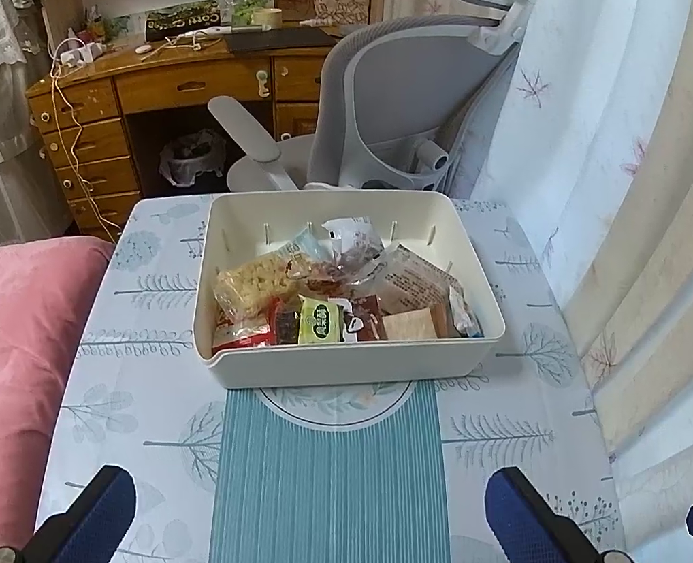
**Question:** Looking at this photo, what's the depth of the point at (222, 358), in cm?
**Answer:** 37.3 centimetres.

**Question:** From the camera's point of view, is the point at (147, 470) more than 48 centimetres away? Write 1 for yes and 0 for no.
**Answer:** 0

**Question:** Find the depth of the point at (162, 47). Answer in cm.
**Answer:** 111.6 centimetres.

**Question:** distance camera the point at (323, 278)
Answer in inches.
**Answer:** 18.3 inches.

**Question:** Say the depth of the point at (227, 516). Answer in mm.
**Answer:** 340 millimetres.

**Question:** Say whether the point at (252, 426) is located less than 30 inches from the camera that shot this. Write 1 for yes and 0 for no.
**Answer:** 1

